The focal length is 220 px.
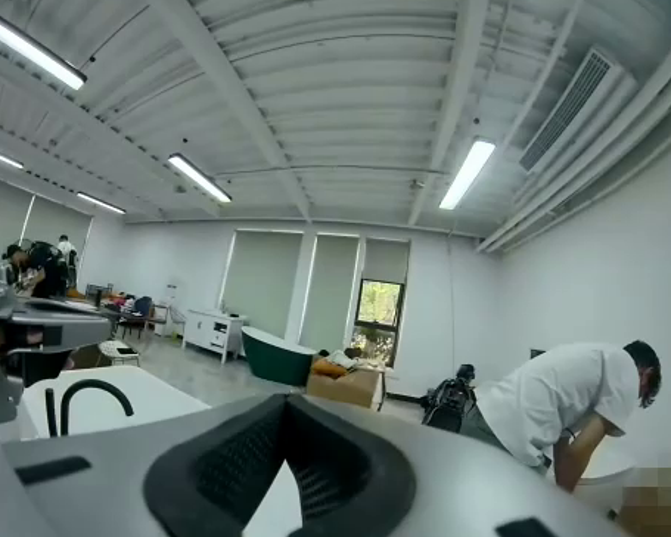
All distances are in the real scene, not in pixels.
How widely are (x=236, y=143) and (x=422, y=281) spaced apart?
3.176 metres

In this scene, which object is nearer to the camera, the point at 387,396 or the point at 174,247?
the point at 387,396

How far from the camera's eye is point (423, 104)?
1.596 meters

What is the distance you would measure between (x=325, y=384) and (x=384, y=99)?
2674 mm

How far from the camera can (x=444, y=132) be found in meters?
1.642

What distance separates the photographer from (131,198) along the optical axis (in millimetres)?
3417

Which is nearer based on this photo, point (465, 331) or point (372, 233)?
point (465, 331)

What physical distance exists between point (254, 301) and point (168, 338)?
78.42 inches

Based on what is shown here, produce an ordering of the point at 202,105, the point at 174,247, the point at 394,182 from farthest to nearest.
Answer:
the point at 174,247 → the point at 394,182 → the point at 202,105

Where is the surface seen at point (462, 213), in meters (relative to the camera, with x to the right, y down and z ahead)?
(1.805, -0.790, 3.048)

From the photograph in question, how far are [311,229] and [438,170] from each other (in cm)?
231.3

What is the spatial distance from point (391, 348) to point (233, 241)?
3487 millimetres

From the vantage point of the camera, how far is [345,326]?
3.471m

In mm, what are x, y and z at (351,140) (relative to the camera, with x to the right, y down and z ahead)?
(196, -1277, 2133)

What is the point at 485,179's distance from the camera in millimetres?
2287

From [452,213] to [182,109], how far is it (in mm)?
3529

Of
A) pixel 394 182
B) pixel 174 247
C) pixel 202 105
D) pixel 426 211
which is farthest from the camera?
pixel 174 247

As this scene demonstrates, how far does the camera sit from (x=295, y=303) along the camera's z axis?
367.3 centimetres

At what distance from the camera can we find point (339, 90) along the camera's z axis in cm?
157.1

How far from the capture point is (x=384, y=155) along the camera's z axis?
2.288 metres

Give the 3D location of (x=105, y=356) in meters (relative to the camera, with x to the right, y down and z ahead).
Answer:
(-1.919, 0.724, 1.174)

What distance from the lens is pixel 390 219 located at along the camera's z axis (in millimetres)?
3448

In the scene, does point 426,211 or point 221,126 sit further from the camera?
point 426,211
